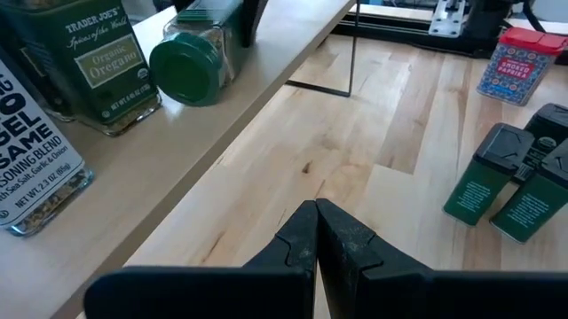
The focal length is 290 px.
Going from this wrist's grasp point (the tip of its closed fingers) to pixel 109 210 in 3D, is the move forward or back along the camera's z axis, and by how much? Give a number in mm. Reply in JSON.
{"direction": "forward", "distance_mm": 27}

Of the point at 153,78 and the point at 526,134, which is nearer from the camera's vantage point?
the point at 153,78

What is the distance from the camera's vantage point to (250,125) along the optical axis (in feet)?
1.342

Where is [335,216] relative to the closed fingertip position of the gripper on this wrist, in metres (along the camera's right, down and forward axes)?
(0.005, -0.003, -0.022)

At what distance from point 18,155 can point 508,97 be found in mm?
515

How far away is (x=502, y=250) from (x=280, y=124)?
0.285 metres

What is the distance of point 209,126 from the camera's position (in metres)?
0.175

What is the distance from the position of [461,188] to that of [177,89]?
0.822 ft

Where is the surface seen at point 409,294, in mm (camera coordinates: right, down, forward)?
(17, 18, 39)

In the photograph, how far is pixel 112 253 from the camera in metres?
0.122

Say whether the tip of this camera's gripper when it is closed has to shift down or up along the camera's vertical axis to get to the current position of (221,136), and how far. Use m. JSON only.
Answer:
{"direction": "up", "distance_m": 0.034}

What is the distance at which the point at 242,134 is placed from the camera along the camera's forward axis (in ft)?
1.306

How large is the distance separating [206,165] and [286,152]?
0.209 meters

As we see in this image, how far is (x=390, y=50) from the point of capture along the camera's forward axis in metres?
0.534

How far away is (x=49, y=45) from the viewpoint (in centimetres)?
12.8

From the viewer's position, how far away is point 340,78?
0.478m

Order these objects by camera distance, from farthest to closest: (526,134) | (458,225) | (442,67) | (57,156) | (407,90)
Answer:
(442,67)
(407,90)
(458,225)
(526,134)
(57,156)

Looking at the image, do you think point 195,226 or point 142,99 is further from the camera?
point 195,226

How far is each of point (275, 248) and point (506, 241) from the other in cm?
29.2

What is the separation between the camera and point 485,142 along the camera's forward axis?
0.242 meters

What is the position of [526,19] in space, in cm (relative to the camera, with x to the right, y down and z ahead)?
(39.5, -23.5, 46.6)

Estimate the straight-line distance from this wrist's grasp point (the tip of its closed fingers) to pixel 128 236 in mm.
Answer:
84

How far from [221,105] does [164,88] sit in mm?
37

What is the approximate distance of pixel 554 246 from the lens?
0.847ft

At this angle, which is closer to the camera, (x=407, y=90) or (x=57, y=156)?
(x=57, y=156)

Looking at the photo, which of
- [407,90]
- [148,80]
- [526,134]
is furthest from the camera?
[407,90]

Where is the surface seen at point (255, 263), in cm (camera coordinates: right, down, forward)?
(-0.6, 2.1, 6.0)
